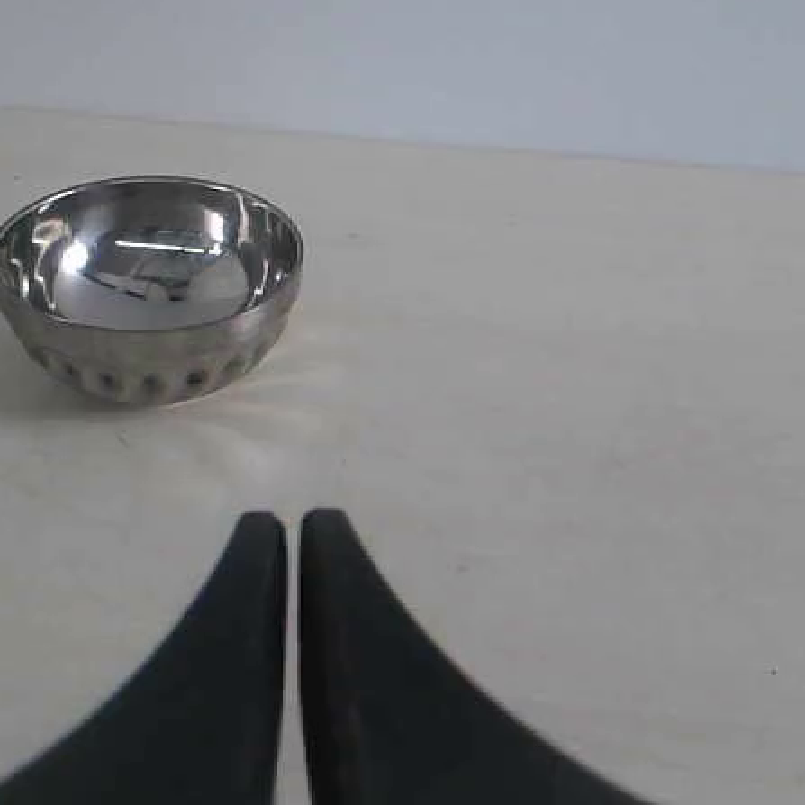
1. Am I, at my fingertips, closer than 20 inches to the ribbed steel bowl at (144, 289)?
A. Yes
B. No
A. Yes
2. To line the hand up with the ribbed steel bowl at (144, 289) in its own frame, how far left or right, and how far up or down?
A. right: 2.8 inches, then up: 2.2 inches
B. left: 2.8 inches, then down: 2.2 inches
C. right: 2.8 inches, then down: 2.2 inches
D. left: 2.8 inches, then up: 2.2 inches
B. left: 2.8 inches, then down: 2.2 inches
